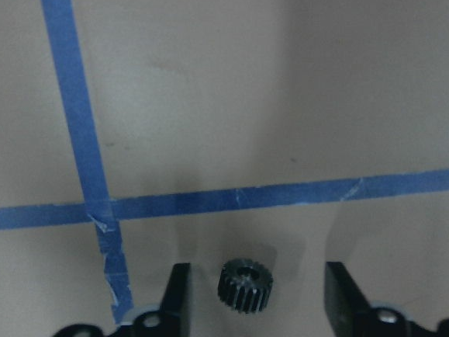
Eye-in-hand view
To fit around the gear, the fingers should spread two centimetres.
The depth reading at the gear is fifteen centimetres.
